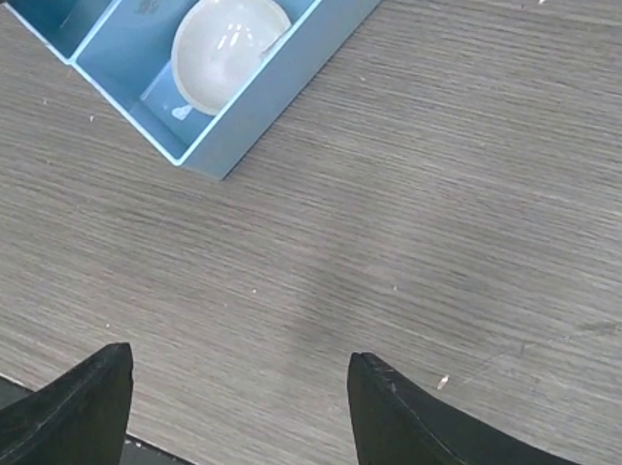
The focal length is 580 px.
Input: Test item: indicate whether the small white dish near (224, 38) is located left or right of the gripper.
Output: Left
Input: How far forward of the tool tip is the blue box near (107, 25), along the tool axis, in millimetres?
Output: 178 mm
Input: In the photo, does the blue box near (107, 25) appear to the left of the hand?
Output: Yes
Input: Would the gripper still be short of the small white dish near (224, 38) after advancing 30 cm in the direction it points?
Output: No
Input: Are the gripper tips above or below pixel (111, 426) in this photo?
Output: Above
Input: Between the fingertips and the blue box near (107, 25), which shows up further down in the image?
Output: The fingertips
